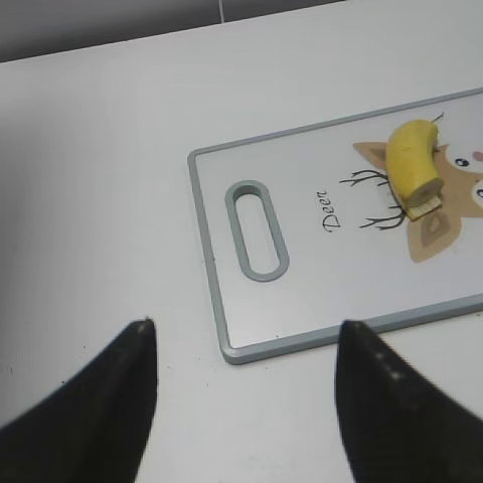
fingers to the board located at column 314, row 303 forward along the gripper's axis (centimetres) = 22.0
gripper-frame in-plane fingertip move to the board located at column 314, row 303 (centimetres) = right by 5.4 / down by 10.8
